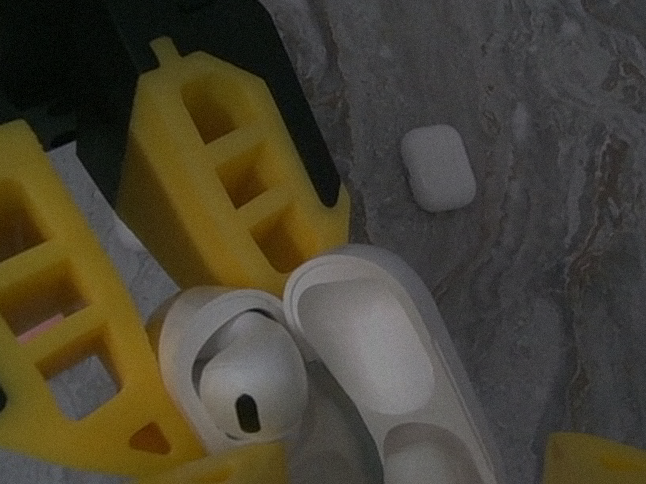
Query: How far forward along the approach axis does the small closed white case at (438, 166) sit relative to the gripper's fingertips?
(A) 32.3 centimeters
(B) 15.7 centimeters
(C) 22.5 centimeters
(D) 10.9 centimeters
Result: A
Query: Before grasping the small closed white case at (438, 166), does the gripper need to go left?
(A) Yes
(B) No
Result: B
